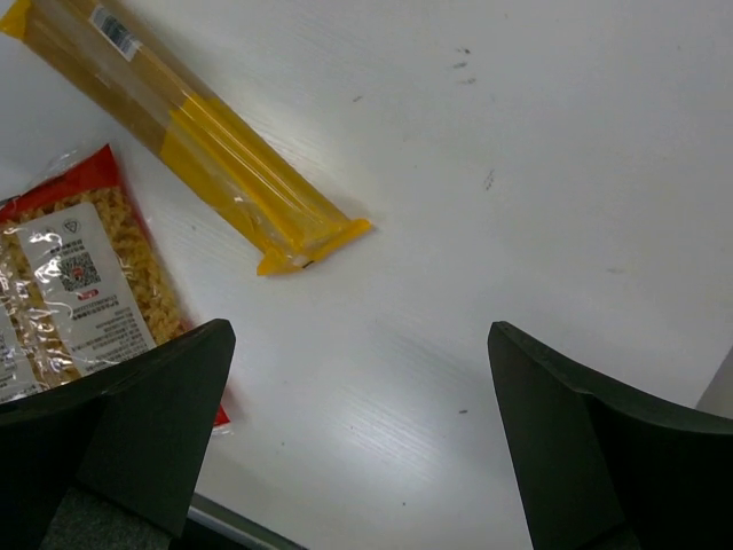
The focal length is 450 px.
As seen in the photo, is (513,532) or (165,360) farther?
(513,532)

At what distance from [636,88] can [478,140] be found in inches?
4.89

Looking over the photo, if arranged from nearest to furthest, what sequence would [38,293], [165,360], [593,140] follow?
1. [165,360]
2. [38,293]
3. [593,140]

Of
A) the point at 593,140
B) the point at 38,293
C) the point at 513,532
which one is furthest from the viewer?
the point at 513,532

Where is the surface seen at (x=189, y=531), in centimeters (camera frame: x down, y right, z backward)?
(21.1, -15.3, -36.2)

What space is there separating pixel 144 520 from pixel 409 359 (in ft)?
0.892

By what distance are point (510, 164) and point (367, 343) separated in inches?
6.93

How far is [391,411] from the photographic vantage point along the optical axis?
359 millimetres

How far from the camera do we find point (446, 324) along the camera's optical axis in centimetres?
35.2

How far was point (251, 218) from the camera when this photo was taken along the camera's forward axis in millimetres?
317

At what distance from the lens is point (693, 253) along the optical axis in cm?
34.4

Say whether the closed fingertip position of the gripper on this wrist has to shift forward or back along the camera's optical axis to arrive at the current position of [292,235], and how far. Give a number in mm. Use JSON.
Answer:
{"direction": "forward", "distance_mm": 162}

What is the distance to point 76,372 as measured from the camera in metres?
0.307

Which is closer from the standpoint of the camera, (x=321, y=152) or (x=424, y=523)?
(x=321, y=152)

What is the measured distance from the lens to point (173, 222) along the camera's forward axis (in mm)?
348

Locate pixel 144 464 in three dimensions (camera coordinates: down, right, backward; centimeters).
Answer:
(4.1, -4.9, -9.4)

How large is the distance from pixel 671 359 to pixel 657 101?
0.199 m

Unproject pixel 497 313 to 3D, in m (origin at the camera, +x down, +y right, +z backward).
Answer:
(0.032, 0.094, -0.351)

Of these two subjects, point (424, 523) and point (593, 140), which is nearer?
point (593, 140)

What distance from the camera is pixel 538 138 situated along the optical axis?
13.33 inches

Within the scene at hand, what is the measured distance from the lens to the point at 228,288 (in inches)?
13.85

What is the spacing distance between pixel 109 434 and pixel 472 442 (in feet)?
1.062

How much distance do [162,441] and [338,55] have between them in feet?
1.014

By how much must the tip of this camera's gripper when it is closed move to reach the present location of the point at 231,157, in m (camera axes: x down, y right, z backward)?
(-0.097, -0.094, -0.158)

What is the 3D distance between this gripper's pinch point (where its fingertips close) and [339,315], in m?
0.205

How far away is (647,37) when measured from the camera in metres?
0.330

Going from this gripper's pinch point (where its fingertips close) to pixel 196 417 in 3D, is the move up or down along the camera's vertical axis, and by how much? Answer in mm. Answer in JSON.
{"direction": "down", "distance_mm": 20}
